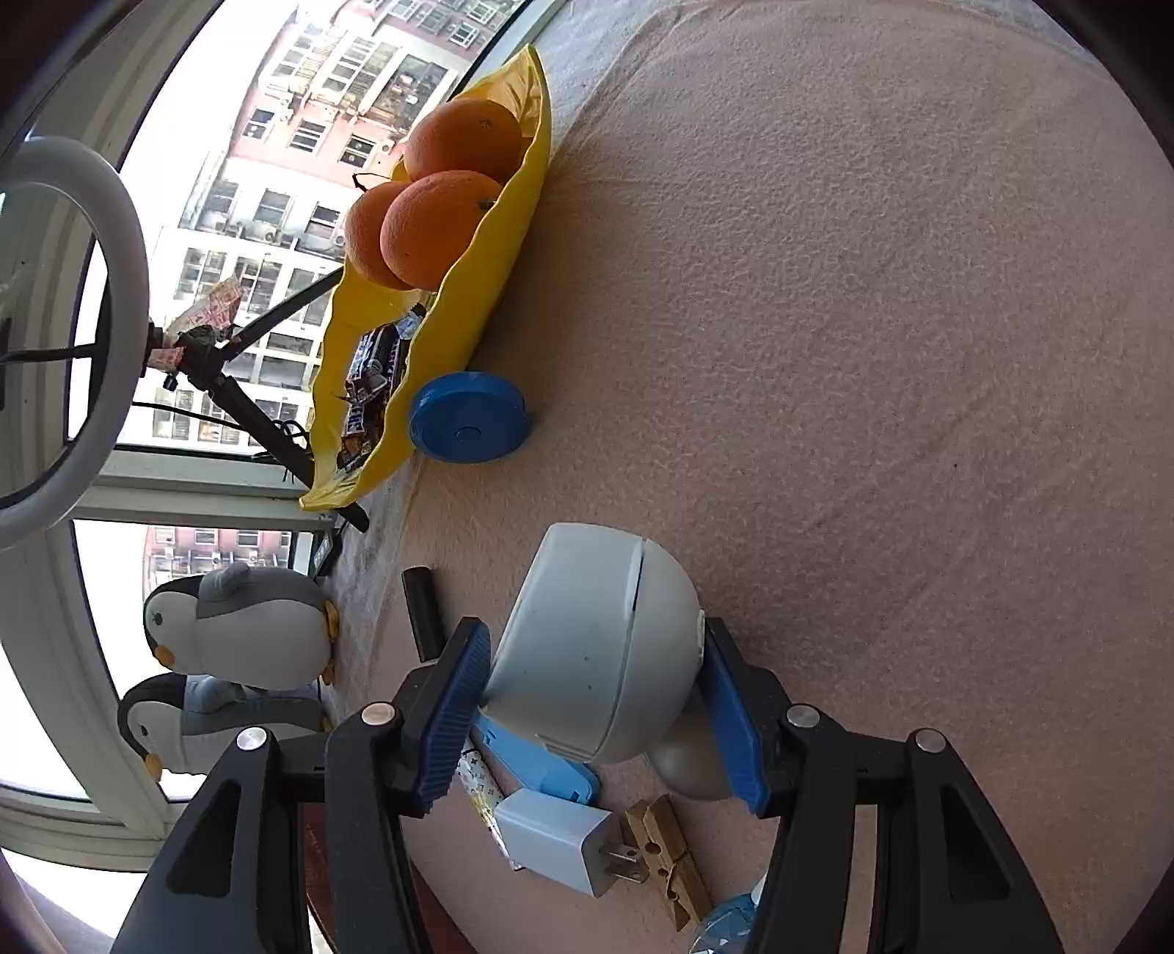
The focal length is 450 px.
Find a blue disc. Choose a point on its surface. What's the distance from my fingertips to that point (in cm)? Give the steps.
Where the fingertips would meet: at (592, 635), depth ≈ 12.9 cm
Blue disc: at (467, 426), depth ≈ 17.4 cm
Forward = object depth - fingertip depth = 17.4 - 12.9 = 4.5 cm
Right of the fingertips ≈ -5.0 cm
Down from the fingertips ≈ -7.0 cm
Distance = √(forward² + right² + down²) = √(4.5² + (-5.0)² + (-7.0)²) = 9.7 cm
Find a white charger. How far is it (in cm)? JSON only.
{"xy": [555, 841], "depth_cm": 13.2}
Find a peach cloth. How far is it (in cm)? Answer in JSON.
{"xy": [844, 294], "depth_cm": 10.3}
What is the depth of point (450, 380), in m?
0.160
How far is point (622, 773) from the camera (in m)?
0.147
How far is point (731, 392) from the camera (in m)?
0.128
